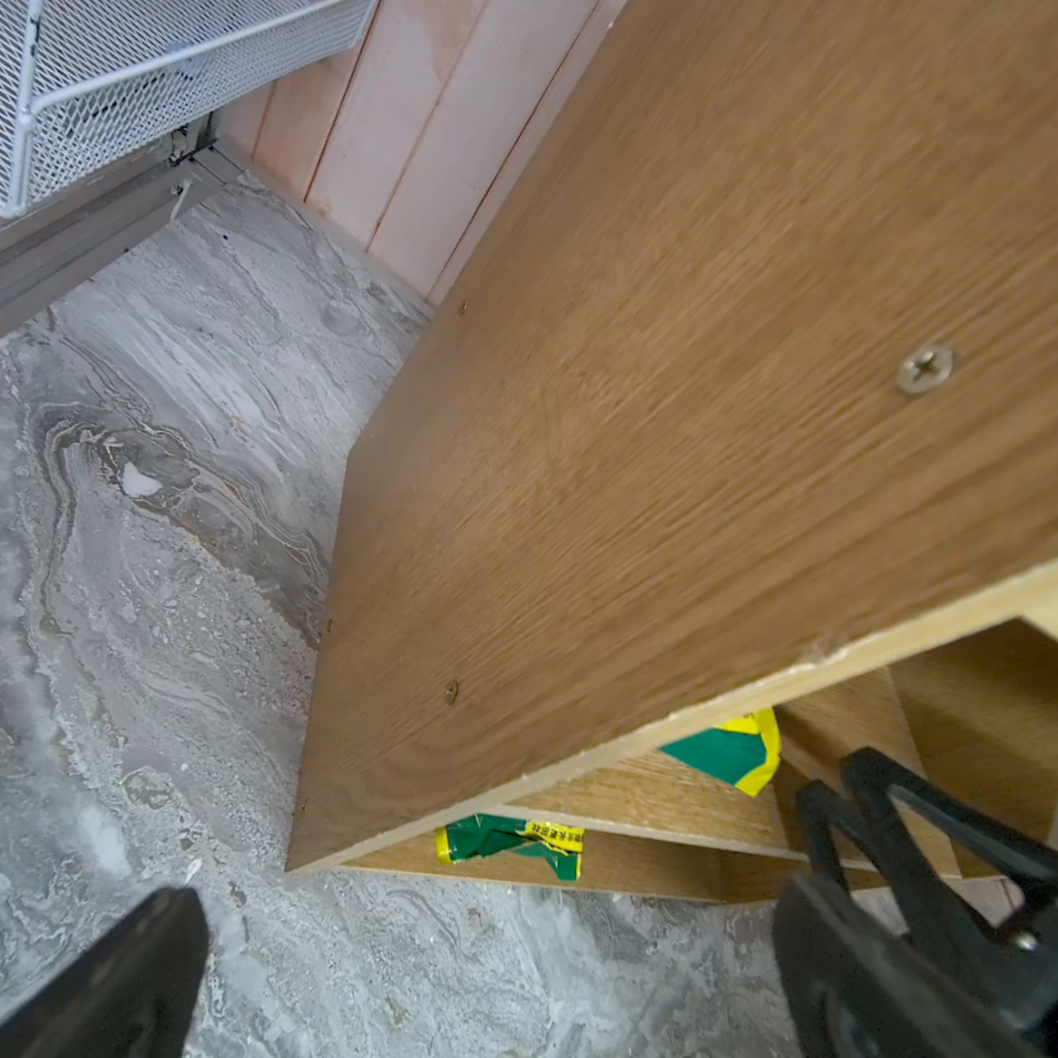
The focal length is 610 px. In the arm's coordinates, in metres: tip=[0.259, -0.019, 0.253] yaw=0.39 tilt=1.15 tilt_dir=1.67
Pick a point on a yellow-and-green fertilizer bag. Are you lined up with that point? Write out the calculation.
Yellow-and-green fertilizer bag: pixel (732, 750)
Going straight down, the gripper lands at: (190, 964)
Error right in the picture ~ 0.126 m
Error up in the picture ~ 0.054 m
Picture right, in the arm's axes = (cos(yaw), sin(yaw)) = (cos(0.39), sin(0.39)) = (0.925, 0.380)
Picture up, in the arm's axes = (-sin(yaw), cos(yaw)) = (-0.380, 0.925)
Move = error right * picture right + error up * picture up = 0.126 * (0.925, 0.380) + 0.054 * (-0.380, 0.925) = (0.096, 0.098) m
Goal = tip + move = (0.259, -0.019) + (0.096, 0.098) = (0.355, 0.079) m
Distance to move = sqrt(0.096**2 + 0.098**2) = 0.137 m
Lined up (within 0.02 m)? 0.137 >= 0.02, so no
